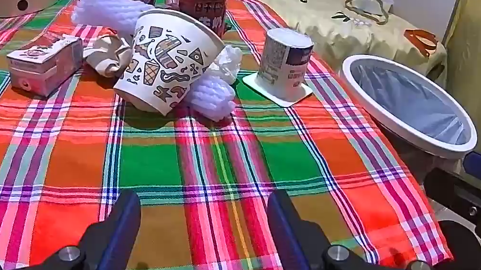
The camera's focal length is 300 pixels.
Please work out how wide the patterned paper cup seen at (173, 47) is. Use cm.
6.0 cm

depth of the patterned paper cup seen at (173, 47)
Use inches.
8.9 in

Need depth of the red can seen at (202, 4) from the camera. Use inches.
10.8 in

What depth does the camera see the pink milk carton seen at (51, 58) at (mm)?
242 mm

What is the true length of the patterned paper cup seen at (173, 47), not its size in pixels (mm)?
84 mm

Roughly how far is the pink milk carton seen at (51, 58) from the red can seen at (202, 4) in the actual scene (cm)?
15.5 cm

